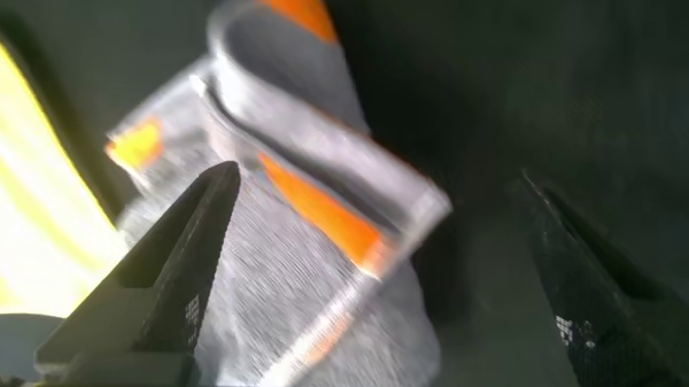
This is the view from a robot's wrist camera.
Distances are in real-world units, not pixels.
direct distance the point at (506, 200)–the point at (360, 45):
9.5cm.
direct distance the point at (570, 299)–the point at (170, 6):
21.0cm.
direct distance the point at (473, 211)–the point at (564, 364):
9.7cm.
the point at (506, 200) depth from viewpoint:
16.7cm.
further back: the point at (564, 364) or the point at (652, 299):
The point at (564, 364).
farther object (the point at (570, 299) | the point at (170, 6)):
The point at (170, 6).
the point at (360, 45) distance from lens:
16.3cm.
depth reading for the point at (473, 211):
17.6cm.
